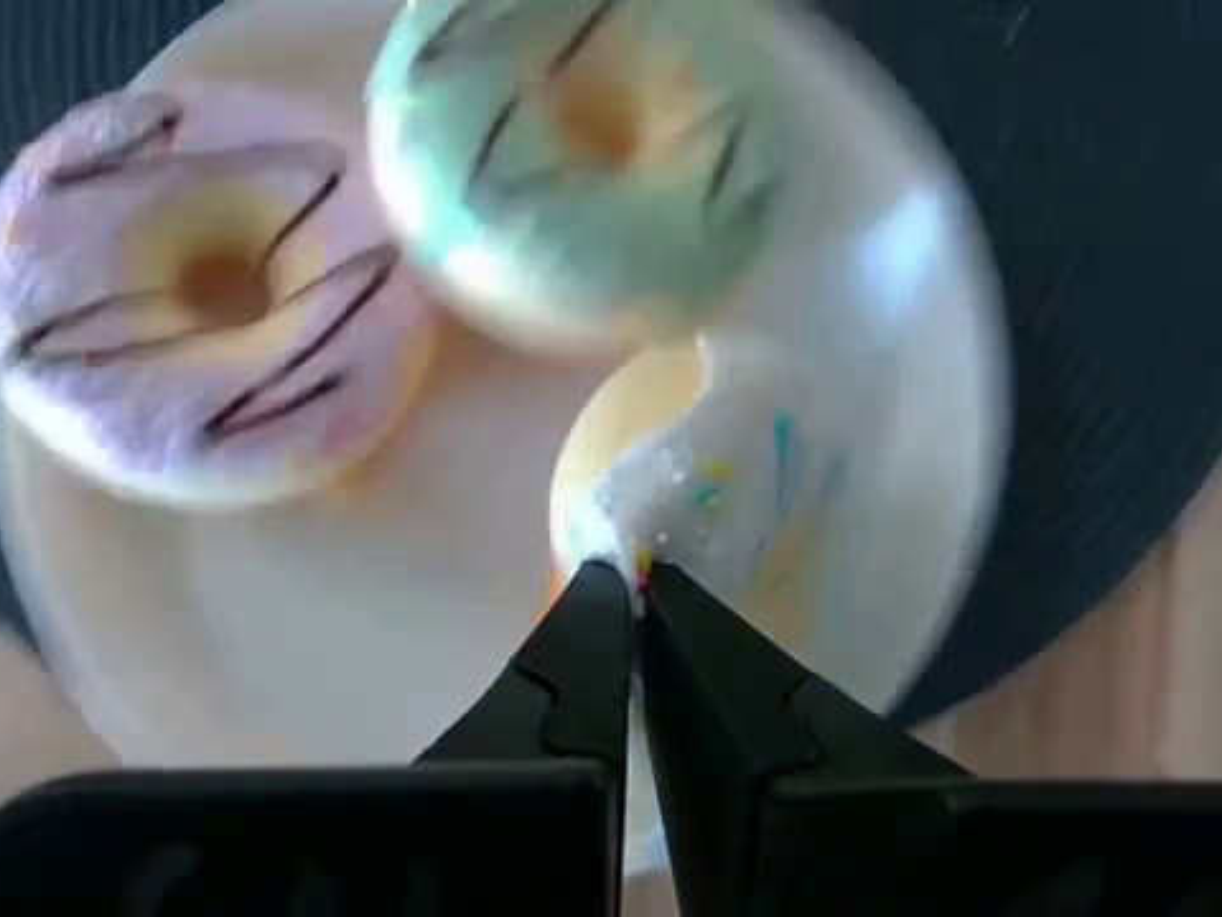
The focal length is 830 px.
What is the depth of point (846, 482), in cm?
17.5
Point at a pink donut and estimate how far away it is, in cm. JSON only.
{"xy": [199, 317], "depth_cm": 15.1}
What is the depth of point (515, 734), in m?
0.063
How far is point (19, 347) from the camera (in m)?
0.144
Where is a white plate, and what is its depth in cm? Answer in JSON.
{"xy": [283, 635], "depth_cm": 17.3}
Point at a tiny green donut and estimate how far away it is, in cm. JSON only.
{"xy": [584, 138], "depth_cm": 15.3}
